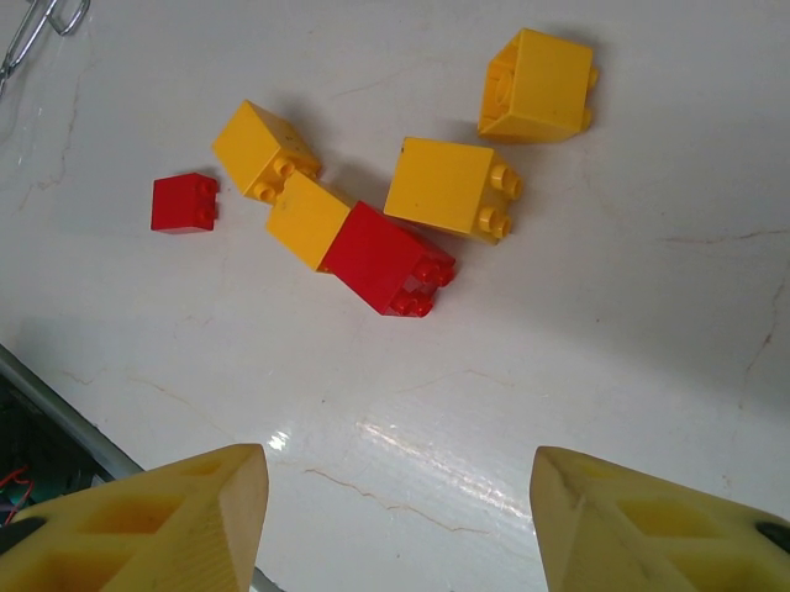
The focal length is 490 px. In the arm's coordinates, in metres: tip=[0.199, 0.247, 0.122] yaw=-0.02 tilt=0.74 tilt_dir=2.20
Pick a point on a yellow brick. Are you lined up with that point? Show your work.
Yellow brick: pixel (453, 188)
Spot straight below the gripper: (534, 406)
Gap right in the image ≈ -0.020 m
Gap up in the image ≈ 0.082 m
Image right, in the arm's axes = (cos(yaw), sin(yaw)) = (cos(-0.02), sin(-0.02)) = (1.000, -0.020)
Image up, in the arm's axes = (-sin(yaw), cos(yaw)) = (0.020, 1.000)
Move = gap right × image right + gap up × image up = -0.020 × (1.000, -0.020) + 0.082 × (0.020, 1.000) = (-0.018, 0.082) m
Goal = tip + move = (0.199, 0.247) + (-0.018, 0.082) = (0.181, 0.329) m
Distance to move = √((-0.018)² + 0.082²) = 0.084 m
Lined up (within 0.02 m)? 0.084 ≥ 0.02, so no
